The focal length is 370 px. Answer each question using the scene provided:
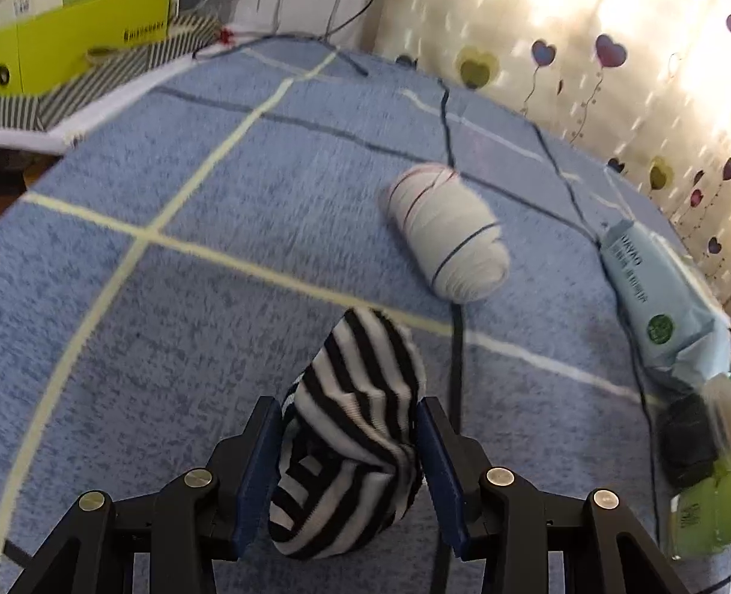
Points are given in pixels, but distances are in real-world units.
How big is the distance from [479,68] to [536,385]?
521 millimetres

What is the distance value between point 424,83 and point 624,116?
42.1 cm

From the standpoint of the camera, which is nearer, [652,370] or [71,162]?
[71,162]

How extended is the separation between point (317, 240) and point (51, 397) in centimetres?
15.0

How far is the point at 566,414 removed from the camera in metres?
0.173

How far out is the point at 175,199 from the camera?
0.183 metres

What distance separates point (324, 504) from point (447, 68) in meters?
0.611

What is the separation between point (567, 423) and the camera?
17.0 cm

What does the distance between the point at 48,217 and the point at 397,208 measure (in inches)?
7.95

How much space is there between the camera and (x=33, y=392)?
9.8 centimetres

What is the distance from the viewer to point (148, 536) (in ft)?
0.184

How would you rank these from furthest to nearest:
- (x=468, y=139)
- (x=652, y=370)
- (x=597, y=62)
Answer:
(x=597, y=62) > (x=468, y=139) > (x=652, y=370)

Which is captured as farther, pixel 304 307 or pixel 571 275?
pixel 571 275

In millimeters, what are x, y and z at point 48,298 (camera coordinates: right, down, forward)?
(-144, -1, 123)

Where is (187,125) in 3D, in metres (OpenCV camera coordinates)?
(-0.129, -0.129, 0.231)

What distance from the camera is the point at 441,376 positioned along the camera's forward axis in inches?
6.48

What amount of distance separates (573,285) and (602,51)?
0.563 meters

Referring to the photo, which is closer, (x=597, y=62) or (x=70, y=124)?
(x=70, y=124)

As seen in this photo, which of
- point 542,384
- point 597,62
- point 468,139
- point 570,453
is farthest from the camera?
point 597,62

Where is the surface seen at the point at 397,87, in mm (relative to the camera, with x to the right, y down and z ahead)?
(42, -256, 400)

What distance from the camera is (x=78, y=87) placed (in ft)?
0.688

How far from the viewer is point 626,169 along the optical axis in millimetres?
590

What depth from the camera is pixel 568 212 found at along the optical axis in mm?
330
